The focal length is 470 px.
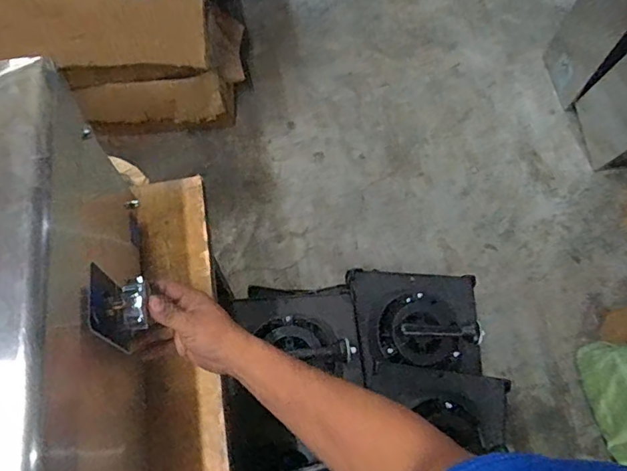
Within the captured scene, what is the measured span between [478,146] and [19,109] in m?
1.558

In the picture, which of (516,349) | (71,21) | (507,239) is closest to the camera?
(71,21)

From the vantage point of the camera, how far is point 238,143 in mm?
1683

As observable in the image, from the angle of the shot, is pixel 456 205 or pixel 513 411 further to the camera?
pixel 456 205

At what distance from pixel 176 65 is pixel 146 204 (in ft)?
2.466

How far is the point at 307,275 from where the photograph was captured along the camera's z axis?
1.500 meters

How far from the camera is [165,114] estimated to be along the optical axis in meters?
1.535

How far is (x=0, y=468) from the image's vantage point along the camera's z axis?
0.982ft

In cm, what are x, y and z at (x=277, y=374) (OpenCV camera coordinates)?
(-3.8, 14.8, 50.5)

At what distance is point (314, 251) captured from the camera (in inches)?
58.91

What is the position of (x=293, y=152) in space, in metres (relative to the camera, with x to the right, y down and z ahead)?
(-0.072, -0.292, 1.679)

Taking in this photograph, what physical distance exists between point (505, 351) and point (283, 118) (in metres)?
1.076

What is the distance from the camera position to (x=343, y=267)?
1493 millimetres

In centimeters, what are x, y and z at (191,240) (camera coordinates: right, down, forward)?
(-17.2, 0.7, 67.0)

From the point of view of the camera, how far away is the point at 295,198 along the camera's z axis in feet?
5.308

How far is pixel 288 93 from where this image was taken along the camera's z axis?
1754 millimetres

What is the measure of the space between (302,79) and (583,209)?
1094 millimetres

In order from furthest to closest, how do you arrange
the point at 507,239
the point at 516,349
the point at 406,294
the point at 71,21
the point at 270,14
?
the point at 270,14 → the point at 507,239 → the point at 516,349 → the point at 71,21 → the point at 406,294

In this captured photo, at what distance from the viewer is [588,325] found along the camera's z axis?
1.440m

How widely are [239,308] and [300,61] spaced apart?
3.619 feet

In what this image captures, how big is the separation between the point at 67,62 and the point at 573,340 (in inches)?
64.69
